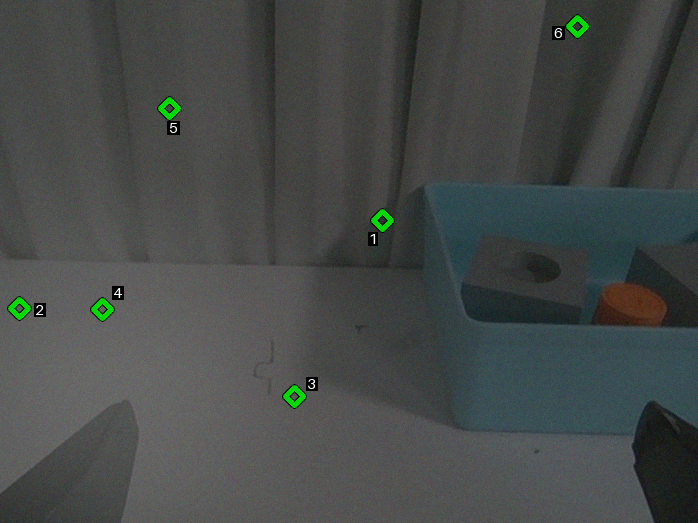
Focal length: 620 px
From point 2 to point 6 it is 57.1 cm.
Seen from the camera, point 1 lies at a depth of 62.8 cm.
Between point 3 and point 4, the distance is 22.2 cm.
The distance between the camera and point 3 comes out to 48.6 cm.
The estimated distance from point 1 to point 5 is 23.1 cm.
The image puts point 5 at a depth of 54.5 cm.
